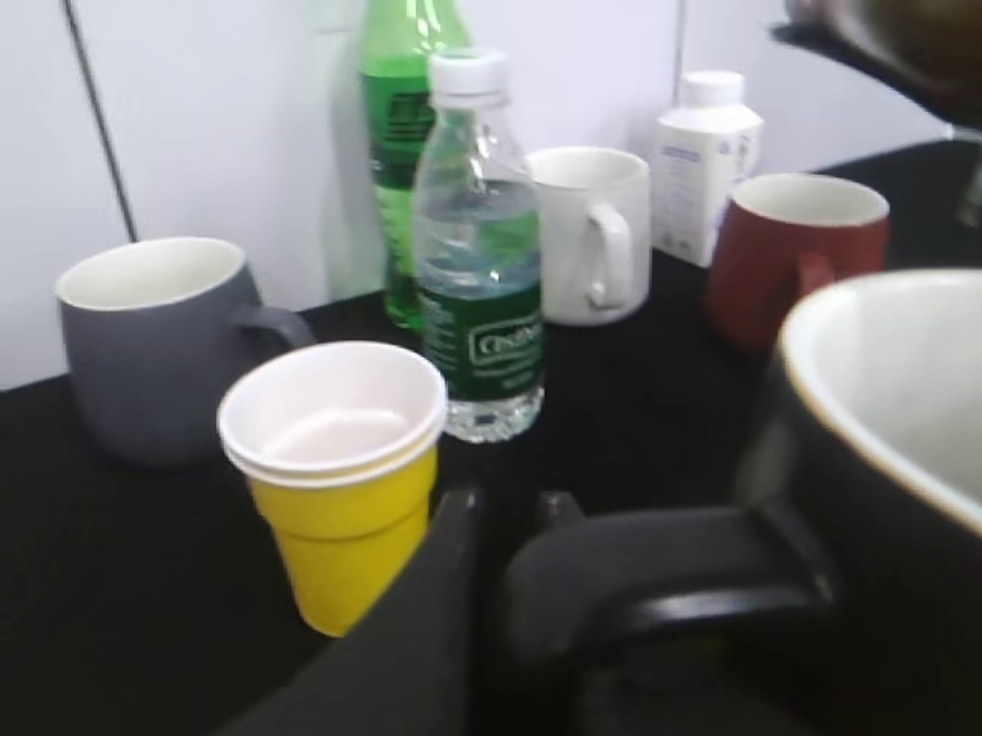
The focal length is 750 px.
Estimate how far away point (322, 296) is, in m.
0.490
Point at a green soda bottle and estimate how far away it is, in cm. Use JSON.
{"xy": [402, 138], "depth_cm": 39.6}
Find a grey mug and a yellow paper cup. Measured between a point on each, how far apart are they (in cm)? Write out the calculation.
Grey mug: at (146, 344), depth: about 31.4 cm
Yellow paper cup: at (341, 476), depth: about 21.9 cm
Difference in the image plane: about 10.6 cm
Depth difference = 31.4 - 21.9 = 9.5 cm
Total distance = sqrt(difference in the image plane^2 + depth difference^2) = sqrt(10.6^2 + 9.5^2) = 14.2 cm
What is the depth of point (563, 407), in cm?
37.9
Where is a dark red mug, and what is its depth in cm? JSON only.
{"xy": [790, 252], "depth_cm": 38.2}
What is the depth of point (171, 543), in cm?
30.2
